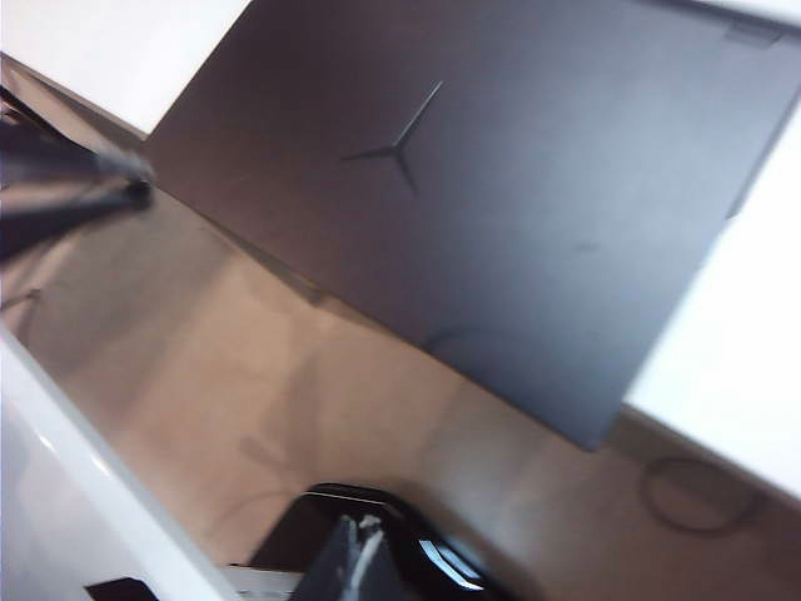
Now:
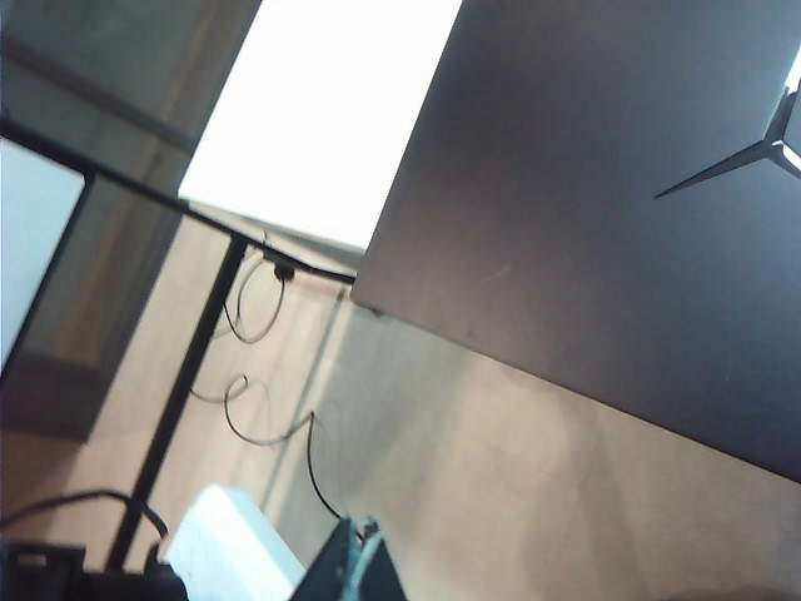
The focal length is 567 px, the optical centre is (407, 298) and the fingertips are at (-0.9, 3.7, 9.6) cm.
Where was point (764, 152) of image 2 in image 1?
[393, 152]
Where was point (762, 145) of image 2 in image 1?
[393, 149]
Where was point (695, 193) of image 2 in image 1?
[359, 164]
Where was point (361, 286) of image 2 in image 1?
[142, 156]
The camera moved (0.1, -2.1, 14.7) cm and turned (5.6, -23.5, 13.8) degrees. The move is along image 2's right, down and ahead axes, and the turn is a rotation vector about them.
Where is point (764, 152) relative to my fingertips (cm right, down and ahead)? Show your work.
In image 1: (393, 152)
Lens distortion: small
Without the rotation = (393, 152) rotated by (-5.6, 23.5, -13.8) degrees = (602, 181)
Parallax in x = 602 - 764 = -162 px
Pixels from centre = 602 - 407 = 195 px
Depth = (focal length * move right - pixels from centre * move ahead) / parallax = (567 * 0.1 - 195 * 14.7) / (-162) = (56.7 - 2866.5) / (-162) = -2809.8 / (-162) = 17.3 cm
Right of the camera = (x - centre x) * depth / focal length = (764 - 407) * 17.3 / 567 = 10.9 cm
Down from the camera = (y - centre y) * depth / focal length = (152 - 298) * 17.3 / 567 = -4.5 cm
From the fingertips = (right, down, depth) - fingertips = (10.9, -4.5, 17.3) - (-0.9, 3.7, 9.6) = (11.8, -8.2, 7.7) cm
Between the fingers? no
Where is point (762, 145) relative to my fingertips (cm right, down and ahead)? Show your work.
In image 1: (393, 149)
Lens distortion: small
Without the rotation = (393, 149) rotated by (-5.6, 23.5, -13.8) degrees = (601, 178)
Parallax in x = 601 - 762 = -161 px
Pixels from centre = 601 - 407 = 194 px
Depth = (focal length * move right - pixels from centre * move ahead) / parallax = (567 * 0.1 - 194 * 14.7) / (-161) = (56.7 - 2851.8) / (-161) = -2795.1 / (-161) = 17.4 cm
Right of the camera = (x - centre x) * depth / focal length = (762 - 407) * 17.4 / 567 = 10.9 cm
Down from the camera = (y - centre y) * depth / focal length = (145 - 298) * 17.4 / 567 = -4.7 cm
From the fingertips = (right, down, depth) - fingertips = (10.9, -4.7, 17.4) - (-0.9, 3.7, 9.6) = (11.8, -8.4, 7.8) cm
Between the fingers? no
